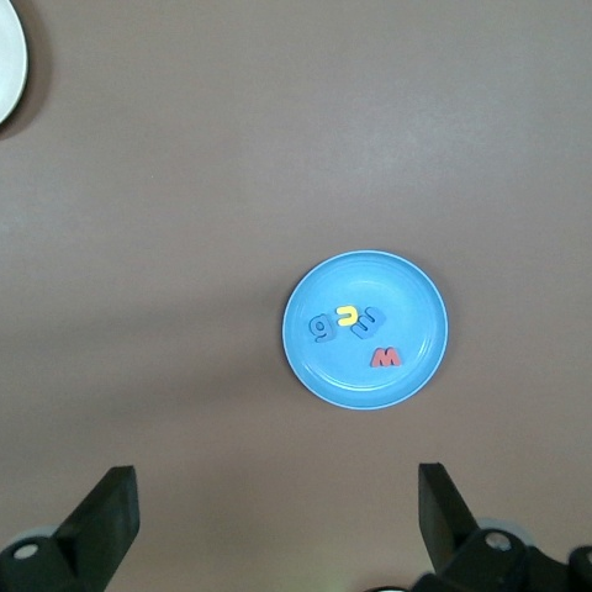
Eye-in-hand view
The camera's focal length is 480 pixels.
Query: teleop check: sideways distance from claw to the red letter located at [384, 357]?
(A) right by 10.6 centimeters (B) left by 10.6 centimeters
Result: (A) right by 10.6 centimeters
Query: How far ahead of the fingertips is the red letter located at [384, 357], measured along the gripper's pointing direction?
(A) 42.5 centimeters (B) 194.8 centimeters (C) 19.8 centimeters (D) 91.0 centimeters
Result: (A) 42.5 centimeters
Query: Along the gripper's pointing direction, how far is the fingertip plane from the blue plate located at [364, 317]?
(A) 75.9 centimeters (B) 245.5 centimeters (C) 42.2 centimeters (D) 136.5 centimeters
Result: (C) 42.2 centimeters
Query: Would you say the blue plate located at [364, 317] is left or right of the gripper?
(A) right (B) left
Result: (A) right
